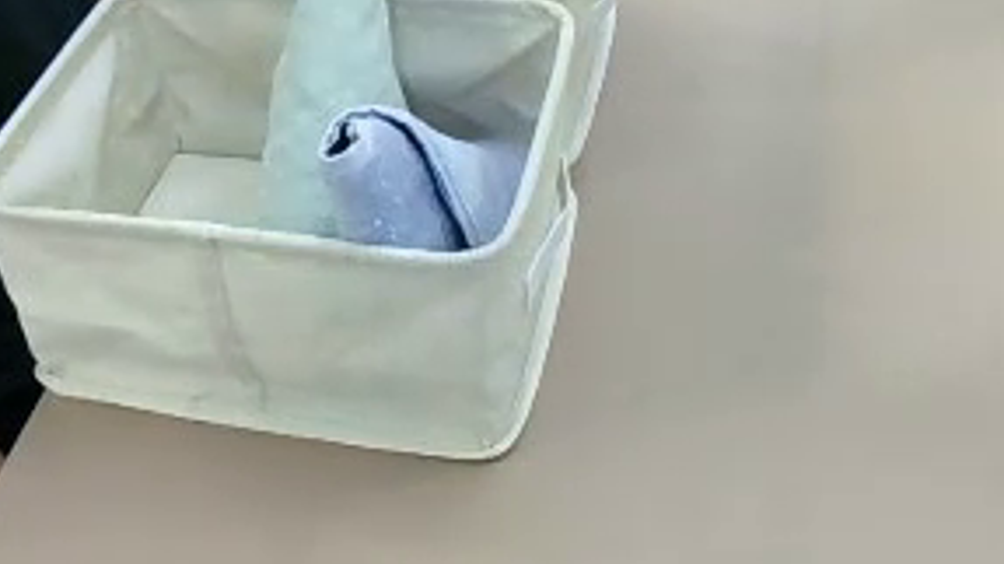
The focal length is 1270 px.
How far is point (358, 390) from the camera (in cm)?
62.7
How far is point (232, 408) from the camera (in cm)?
66.6
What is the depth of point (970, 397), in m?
0.637
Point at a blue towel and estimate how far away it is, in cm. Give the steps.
Pixel: (414, 187)
Endpoints: (415, 245), (426, 123)
Span in the image = √((426 − 415)² + (245 − 123)²) = 122 px
Real span ≈ 5.6 cm
Depth = focal length × real span ÷ span in the image = 1270 × 5.6 ÷ 122 = 58.3 cm
